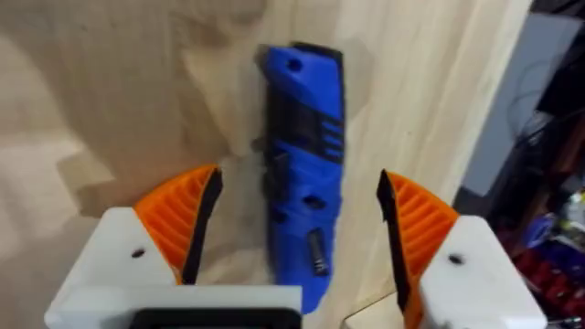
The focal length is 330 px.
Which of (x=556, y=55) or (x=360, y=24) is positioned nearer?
(x=360, y=24)

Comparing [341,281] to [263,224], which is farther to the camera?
[341,281]

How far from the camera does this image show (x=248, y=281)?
0.888 ft

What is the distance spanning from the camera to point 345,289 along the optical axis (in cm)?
36.6

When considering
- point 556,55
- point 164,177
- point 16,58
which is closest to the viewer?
point 16,58

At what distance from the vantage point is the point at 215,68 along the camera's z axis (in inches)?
6.82

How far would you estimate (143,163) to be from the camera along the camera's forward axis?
17.6 centimetres

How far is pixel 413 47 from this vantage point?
246 mm

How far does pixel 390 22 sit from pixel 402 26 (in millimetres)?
13

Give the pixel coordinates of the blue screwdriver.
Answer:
[306,100]

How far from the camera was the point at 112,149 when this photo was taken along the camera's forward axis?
0.539 ft

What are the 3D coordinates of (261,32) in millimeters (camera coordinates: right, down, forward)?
(-18, -68, 178)

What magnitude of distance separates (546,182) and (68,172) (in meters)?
1.253

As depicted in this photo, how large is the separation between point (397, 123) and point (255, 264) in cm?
16.3

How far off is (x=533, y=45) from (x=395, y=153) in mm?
1089

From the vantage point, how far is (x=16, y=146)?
0.142 metres

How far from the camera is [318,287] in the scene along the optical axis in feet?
0.801

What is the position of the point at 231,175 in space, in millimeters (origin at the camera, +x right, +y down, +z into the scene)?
(-41, 9, 211)
